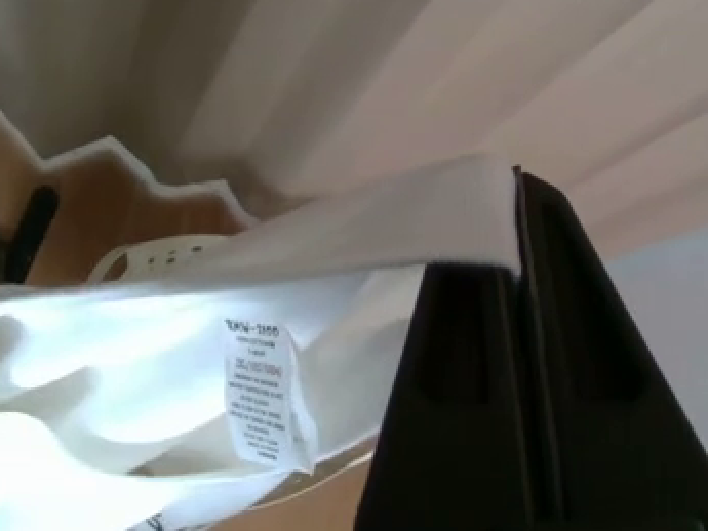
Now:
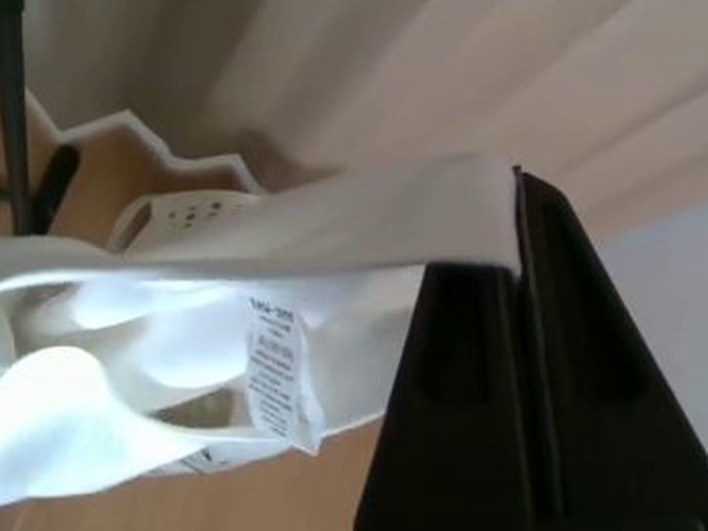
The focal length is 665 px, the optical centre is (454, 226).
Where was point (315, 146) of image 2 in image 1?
[303, 173]
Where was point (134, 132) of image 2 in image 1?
[118, 158]
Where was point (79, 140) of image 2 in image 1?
[61, 170]
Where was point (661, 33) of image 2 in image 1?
[655, 56]
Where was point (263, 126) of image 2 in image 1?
[249, 152]
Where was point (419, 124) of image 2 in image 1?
[408, 147]
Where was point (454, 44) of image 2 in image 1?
[439, 70]
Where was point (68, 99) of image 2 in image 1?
[46, 127]
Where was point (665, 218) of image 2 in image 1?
[666, 233]
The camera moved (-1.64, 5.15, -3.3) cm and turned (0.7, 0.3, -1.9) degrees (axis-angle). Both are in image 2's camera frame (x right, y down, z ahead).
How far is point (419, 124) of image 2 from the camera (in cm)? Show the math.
In image 1: (408, 147)
Lens distortion: small
Corrected for the turn = (408, 147) rotated by (-0.7, -0.3, 1.9) degrees = (407, 154)
Disparity in y = 154 - 124 = 30 px
Pixels from centre = 154 - 226 = -72 px
Depth = (focal length * move down - pixels from centre * move ahead) / disparity = (665 * 5.15 - (-72) * (-3.3)) / 30 = (3424.75 - 237.6) / 30 = 3187.15 / 30 = 106.2 cm
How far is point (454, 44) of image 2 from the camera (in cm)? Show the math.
In image 1: (439, 70)
Lens distortion: small
Corrected for the turn = (439, 70) rotated by (-0.7, -0.3, 1.9) degrees = (441, 78)
Disparity in y = 78 - 44 = 34 px
Pixels from centre = 78 - 226 = -148 px
Depth = (focal length * move down - pixels from centre * move ahead) / disparity = (665 * 5.15 - (-148) * (-3.3)) / 34 = (3424.75 - 488.4) / 34 = 2936.35 / 34 = 86.4 cm
